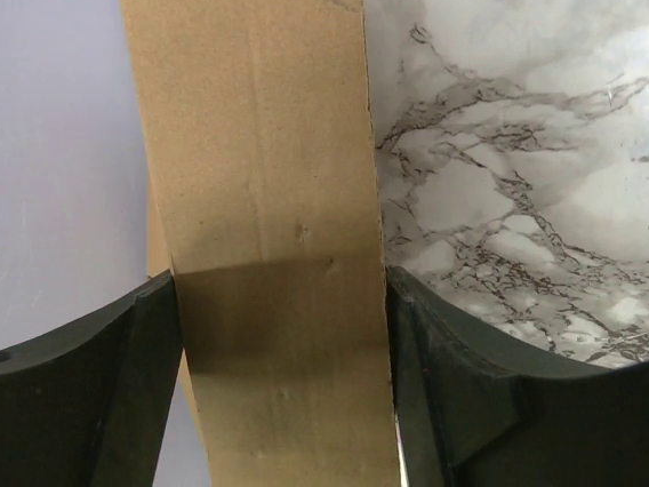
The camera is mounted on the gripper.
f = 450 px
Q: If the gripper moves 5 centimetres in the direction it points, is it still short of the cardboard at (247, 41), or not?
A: No
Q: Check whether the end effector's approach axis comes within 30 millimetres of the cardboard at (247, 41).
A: No
